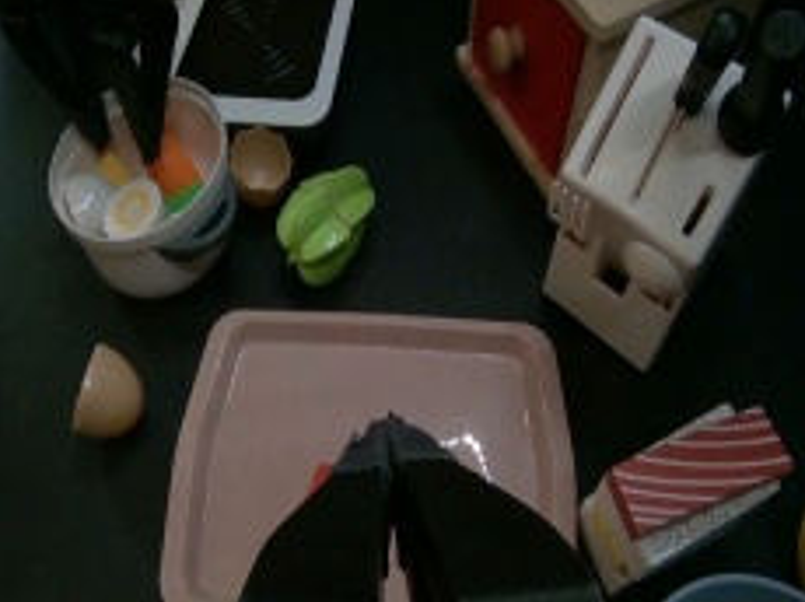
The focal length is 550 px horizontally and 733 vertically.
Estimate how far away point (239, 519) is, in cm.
29.2
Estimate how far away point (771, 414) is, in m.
0.30
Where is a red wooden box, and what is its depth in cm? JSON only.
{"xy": [610, 5], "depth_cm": 27.8}
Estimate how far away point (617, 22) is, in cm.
27.4
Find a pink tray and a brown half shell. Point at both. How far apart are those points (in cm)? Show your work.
Pink tray: at (264, 460), depth ~ 30.6 cm
Brown half shell: at (110, 390), depth ~ 29.5 cm
Offset across the image ~ 8.6 cm
Depth offset = 30.6 - 29.5 = 1.1 cm
Total distance = sqrt(offset across the image**2 + depth offset**2) = sqrt(8.6**2 + 1.1**2) = 8.7 cm
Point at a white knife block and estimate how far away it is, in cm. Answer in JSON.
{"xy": [652, 162], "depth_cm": 23.5}
